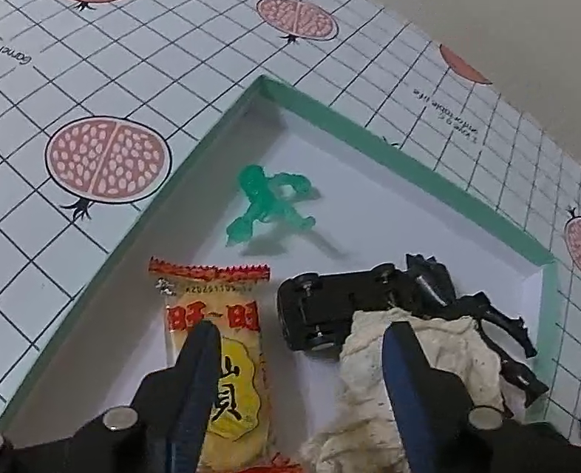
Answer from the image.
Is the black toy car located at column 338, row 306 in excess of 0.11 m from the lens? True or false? true
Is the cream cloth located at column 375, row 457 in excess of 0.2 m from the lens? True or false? false
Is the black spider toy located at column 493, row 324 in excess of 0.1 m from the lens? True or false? true
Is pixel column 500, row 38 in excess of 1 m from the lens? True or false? false
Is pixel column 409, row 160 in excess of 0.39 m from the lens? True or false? false
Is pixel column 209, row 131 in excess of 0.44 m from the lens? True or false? false
